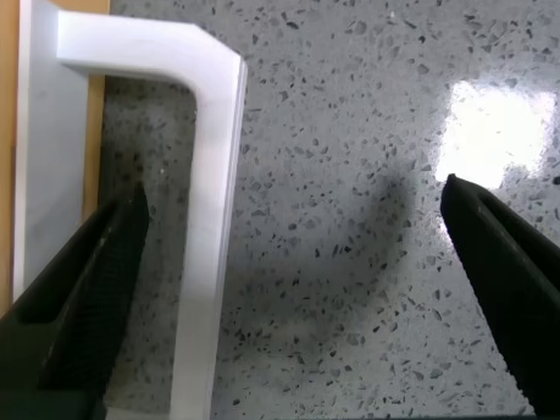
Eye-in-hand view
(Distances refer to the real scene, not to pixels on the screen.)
What's the distance between the spot at pixel x=197, y=344 and the spot at pixel x=35, y=408? Reply in plain English.
About 6.8 centimeters.
how far away is the spot at pixel x=162, y=254 from the camera in this shot
Reply in plain English.
That's 15.9 centimeters.
Find the distance between the spot at pixel x=35, y=408 and the camera. Reply in plain English.
5.9 centimeters or so.
What distance separates the spot at pixel x=254, y=255 from the camera? Reply in plain English.
It's 15.8 centimeters away.
